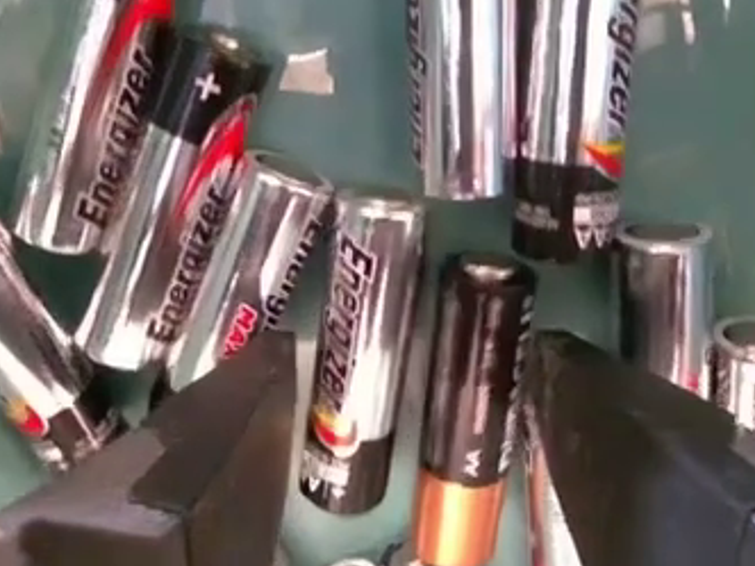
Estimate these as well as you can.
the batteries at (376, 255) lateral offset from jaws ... left by 0.8 centimetres
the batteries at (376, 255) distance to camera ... 9.9 centimetres
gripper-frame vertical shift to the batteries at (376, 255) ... up by 1.9 centimetres
